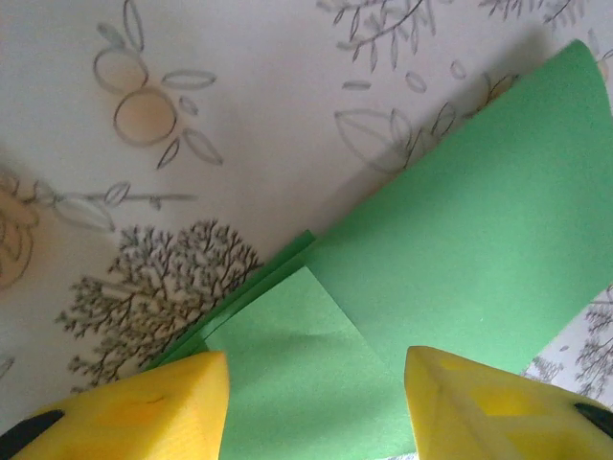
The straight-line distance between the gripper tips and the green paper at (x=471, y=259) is 57 mm.
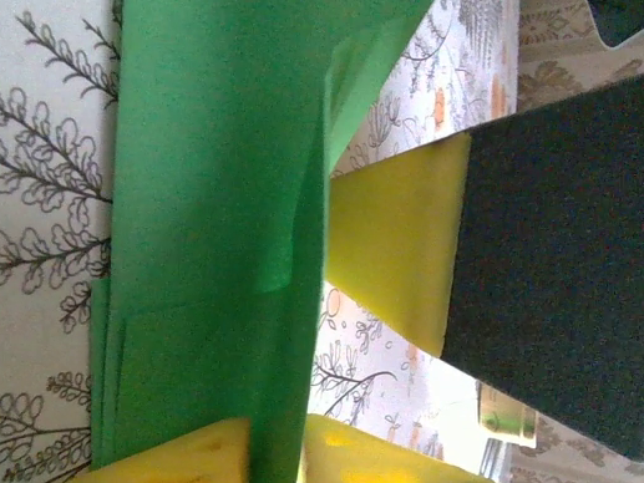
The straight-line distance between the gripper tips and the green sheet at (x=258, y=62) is 74 mm.
